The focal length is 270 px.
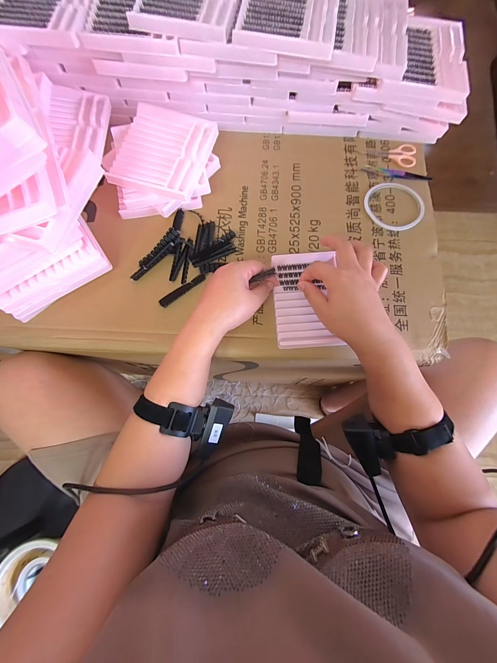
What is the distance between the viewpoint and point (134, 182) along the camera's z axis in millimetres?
396

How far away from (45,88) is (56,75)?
0.042 m

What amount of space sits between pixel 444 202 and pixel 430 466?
1.360m

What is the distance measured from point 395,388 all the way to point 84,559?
33.6 cm

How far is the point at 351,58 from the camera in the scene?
0.368m

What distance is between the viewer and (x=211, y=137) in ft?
1.376

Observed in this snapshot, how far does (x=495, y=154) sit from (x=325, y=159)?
1249 millimetres

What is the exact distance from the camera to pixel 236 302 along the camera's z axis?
1.077 feet

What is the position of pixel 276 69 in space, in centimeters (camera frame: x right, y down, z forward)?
(4.1, -38.0, 38.7)

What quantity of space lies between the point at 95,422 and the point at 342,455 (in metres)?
0.378

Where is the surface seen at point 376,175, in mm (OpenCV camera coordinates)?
(220, -269, 460)

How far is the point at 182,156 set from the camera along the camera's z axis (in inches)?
16.05

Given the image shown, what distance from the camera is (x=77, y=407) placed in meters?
0.394

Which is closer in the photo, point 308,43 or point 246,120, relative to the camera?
point 308,43

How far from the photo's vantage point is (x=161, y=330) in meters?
0.397

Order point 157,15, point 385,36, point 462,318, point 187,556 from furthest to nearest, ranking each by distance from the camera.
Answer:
point 462,318 > point 385,36 > point 157,15 > point 187,556

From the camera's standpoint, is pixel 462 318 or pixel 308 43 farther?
pixel 462 318

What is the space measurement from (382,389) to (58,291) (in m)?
0.441

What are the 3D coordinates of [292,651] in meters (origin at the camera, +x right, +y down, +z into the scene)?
(0.028, 0.202, 0.169)

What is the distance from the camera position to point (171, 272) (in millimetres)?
411

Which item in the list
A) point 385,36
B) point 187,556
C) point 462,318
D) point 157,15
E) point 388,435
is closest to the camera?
point 187,556

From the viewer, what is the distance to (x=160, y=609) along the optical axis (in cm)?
18.9
